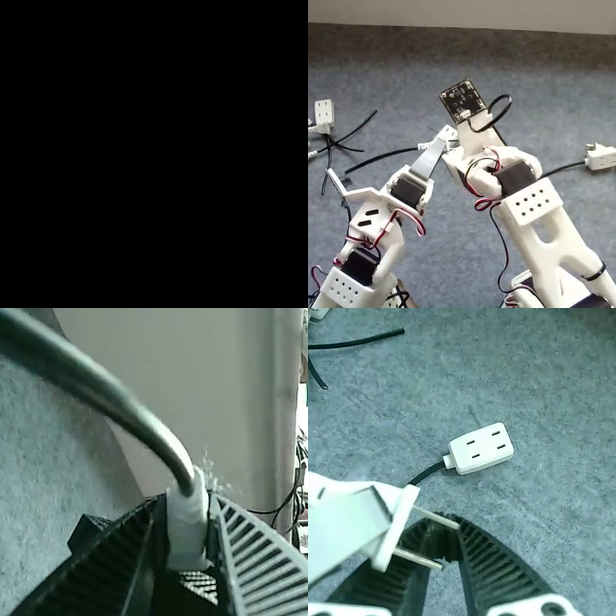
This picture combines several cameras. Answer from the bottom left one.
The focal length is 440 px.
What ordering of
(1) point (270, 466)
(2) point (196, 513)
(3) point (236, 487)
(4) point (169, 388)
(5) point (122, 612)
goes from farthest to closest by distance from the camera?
(3) point (236, 487)
(1) point (270, 466)
(4) point (169, 388)
(2) point (196, 513)
(5) point (122, 612)

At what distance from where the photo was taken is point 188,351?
0.530 meters

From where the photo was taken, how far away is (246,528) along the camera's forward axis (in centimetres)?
11.2

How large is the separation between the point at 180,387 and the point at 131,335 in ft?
0.343

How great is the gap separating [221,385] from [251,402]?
0.055 m

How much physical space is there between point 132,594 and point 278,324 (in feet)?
1.424

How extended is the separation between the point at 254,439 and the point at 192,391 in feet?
0.494

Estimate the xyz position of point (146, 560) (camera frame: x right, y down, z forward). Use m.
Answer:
(-0.002, 0.024, 0.109)

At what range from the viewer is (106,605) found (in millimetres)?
91

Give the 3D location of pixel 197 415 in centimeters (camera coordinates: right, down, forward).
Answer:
(6.4, -6.8, 63.7)

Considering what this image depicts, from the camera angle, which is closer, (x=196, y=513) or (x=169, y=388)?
(x=196, y=513)

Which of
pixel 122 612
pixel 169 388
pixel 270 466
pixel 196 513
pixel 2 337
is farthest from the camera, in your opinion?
pixel 270 466

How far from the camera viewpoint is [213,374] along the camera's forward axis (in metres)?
0.561

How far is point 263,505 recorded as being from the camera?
34.21 inches

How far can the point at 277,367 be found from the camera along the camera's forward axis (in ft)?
1.720

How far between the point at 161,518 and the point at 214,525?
0.016 metres

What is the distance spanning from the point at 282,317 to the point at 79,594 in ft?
1.414

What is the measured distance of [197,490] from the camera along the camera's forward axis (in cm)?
11.9

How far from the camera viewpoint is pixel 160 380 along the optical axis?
0.578 m

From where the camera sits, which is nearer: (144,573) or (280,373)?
(144,573)

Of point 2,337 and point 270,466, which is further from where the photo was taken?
point 270,466

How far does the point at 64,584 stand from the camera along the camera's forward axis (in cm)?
9.4

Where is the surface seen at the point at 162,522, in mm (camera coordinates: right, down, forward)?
(3, 17, 125)
